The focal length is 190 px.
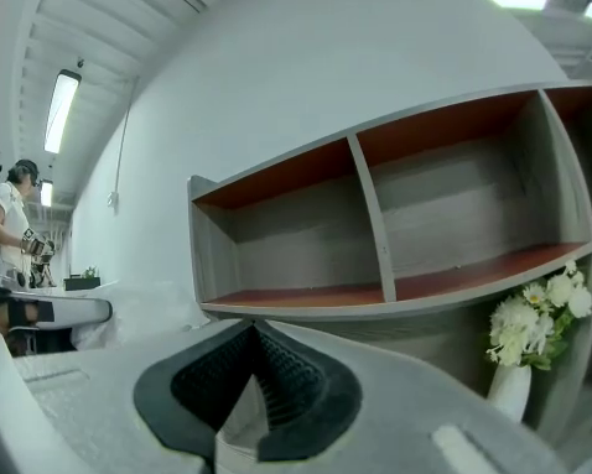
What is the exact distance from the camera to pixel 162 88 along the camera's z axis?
66.3cm

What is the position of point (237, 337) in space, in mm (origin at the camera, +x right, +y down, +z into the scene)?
(-28, 52, 86)

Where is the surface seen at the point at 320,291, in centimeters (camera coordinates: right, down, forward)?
(4.3, 9.4, 32.2)

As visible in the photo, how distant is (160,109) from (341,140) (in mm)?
950

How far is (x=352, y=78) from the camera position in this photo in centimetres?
33.5

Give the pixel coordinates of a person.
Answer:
(10, 227)

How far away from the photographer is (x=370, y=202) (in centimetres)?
21.2

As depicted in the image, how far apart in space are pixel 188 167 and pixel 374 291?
0.60 meters

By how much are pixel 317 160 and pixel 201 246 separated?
26.1 cm

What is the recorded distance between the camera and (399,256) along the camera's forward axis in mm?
308

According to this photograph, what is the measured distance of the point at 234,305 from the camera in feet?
0.93

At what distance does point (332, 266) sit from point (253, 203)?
0.22 metres

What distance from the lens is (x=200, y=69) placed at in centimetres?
54.3

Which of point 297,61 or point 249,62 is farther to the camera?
point 249,62

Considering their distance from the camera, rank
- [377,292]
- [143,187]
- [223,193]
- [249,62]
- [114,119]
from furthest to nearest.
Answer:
[114,119], [143,187], [249,62], [223,193], [377,292]

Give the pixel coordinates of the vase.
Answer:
(509,391)

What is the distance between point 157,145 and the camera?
617 millimetres

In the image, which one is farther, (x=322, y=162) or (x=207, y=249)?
(x=207, y=249)

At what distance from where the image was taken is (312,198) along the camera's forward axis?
0.37 m

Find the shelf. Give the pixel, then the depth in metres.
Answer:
(389, 223), 0.315 metres
